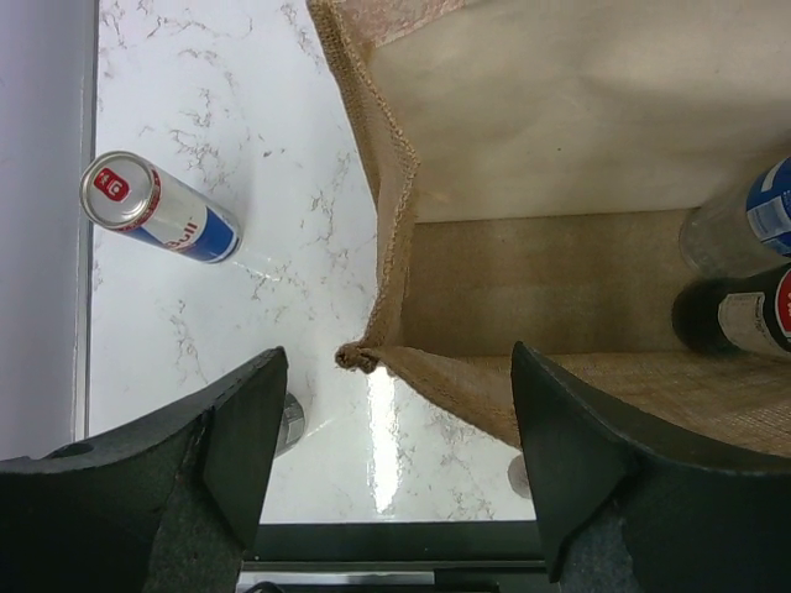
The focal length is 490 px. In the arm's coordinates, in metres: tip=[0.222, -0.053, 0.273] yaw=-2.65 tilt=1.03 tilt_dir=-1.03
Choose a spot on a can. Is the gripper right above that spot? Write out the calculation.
Can: pixel (130, 197)
Going straight down, the gripper lands at: (398, 359)
Error right in the picture ≈ -0.186 m
Error up in the picture ≈ 0.109 m
Picture right, in the arm's axes = (cos(yaw), sin(yaw)) = (cos(-2.65), sin(-2.65)) = (-0.882, -0.472)
Picture up, in the arm's axes = (-sin(yaw), cos(yaw)) = (0.472, -0.882)
Move = error right · picture right + error up · picture up = -0.186 · (-0.882, -0.472) + 0.109 · (0.472, -0.882) = (0.215, -0.008) m
Target = tip + move = (0.222, -0.053) + (0.215, -0.008) = (0.437, -0.061) m
Distance to move = √(0.215² + (-0.008)²) = 0.215 m
Lined up (within 0.02 m)? 0.215 ≥ 0.02, so no
